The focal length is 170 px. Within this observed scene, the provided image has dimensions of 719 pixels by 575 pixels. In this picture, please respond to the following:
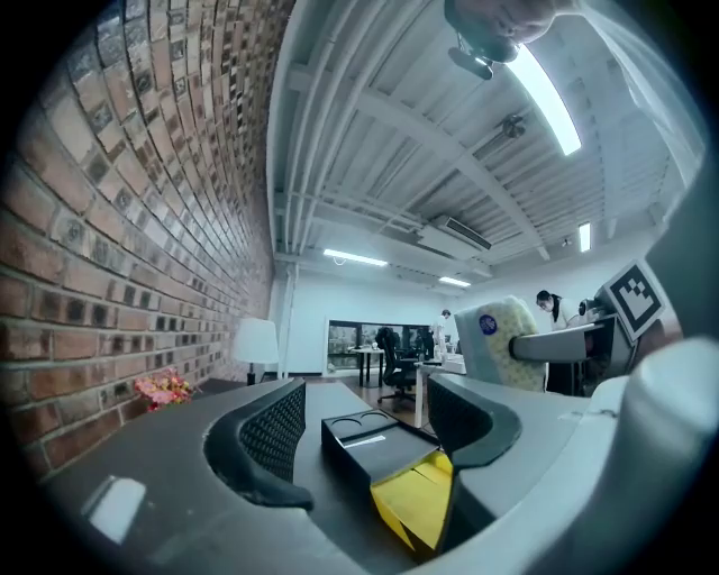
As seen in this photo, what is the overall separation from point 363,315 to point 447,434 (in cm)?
446.4

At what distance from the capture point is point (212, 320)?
0.785m

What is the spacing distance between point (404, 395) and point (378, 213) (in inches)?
118.54

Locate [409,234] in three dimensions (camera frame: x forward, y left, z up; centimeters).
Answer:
(304.7, -86.0, 102.7)

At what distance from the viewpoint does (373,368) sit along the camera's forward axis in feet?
14.111

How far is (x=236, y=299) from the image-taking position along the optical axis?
3.983 ft

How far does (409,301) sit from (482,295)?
7.461ft

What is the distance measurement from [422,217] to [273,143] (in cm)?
247.1

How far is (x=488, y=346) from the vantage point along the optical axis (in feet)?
0.536

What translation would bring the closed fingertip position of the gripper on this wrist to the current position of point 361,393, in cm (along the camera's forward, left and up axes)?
(267.5, 5.5, -185.6)

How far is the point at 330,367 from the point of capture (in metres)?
3.968

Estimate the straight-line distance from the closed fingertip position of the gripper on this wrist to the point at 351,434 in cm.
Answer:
39.8

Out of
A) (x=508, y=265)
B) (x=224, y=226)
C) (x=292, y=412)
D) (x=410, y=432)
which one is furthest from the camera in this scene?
(x=508, y=265)

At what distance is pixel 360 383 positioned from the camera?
10.931 ft

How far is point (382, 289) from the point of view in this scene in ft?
15.918

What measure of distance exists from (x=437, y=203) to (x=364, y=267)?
2290mm

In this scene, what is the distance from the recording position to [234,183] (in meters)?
0.736

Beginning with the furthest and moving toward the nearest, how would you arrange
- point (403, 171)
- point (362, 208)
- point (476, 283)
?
1. point (476, 283)
2. point (362, 208)
3. point (403, 171)

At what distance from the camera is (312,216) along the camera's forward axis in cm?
243.3

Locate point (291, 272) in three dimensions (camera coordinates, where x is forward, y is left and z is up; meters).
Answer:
(3.677, 1.644, 0.371)

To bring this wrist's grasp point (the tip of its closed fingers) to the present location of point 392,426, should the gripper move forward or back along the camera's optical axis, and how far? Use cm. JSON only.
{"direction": "forward", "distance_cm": 29.6}

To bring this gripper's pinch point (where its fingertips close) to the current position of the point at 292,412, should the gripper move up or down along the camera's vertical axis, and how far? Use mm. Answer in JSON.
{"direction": "down", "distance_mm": 20}

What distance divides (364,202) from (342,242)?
4.281 ft

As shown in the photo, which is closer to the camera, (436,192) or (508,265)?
(436,192)

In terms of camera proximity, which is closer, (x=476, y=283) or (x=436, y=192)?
(x=436, y=192)

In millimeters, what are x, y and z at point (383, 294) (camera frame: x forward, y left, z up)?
(4831, -572, -180)
